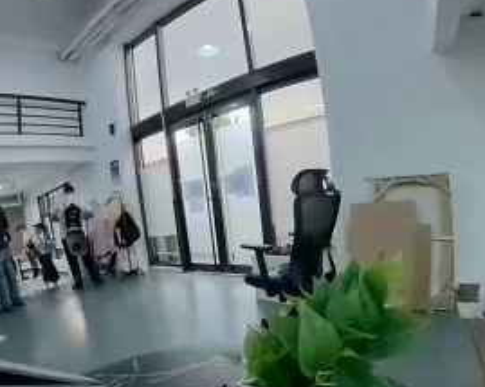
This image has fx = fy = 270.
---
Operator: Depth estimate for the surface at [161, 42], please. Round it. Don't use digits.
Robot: four hundred fifty-six centimetres
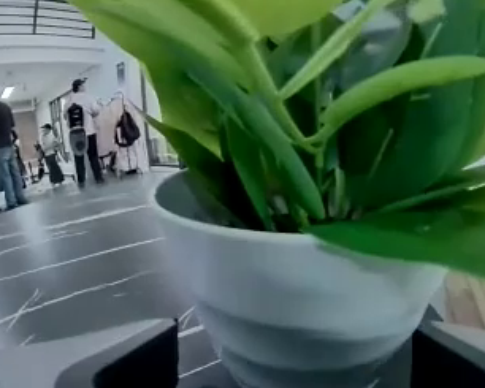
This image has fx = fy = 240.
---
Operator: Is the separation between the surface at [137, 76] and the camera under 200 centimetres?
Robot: no
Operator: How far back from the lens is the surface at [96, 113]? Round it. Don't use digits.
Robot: four hundred nineteen centimetres
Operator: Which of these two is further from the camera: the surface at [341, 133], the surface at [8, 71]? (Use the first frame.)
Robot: the surface at [8, 71]
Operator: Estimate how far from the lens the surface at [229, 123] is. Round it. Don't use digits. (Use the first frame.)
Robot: three hundred ninety-three centimetres
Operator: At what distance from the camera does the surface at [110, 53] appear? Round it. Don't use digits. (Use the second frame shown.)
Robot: four hundred thirty-three centimetres
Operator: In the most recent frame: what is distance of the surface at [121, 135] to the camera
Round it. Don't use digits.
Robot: four hundred twenty-five centimetres
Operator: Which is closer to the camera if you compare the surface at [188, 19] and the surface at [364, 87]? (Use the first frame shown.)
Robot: the surface at [364, 87]
